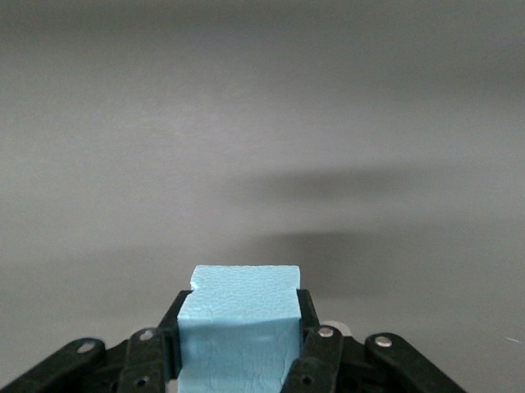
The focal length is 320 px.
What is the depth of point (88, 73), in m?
0.297
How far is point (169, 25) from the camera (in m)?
0.290
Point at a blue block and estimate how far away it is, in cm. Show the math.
Position in the image: (238, 327)
Edges: (178, 329), (301, 329)
Size in pixels = 301 − 178 = 123 px
Actual size ≈ 4.9 cm
Distance = focal length × actual size ÷ size in pixels = 320 × 4.9 ÷ 123 = 12.7 cm
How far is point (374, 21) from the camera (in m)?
0.290
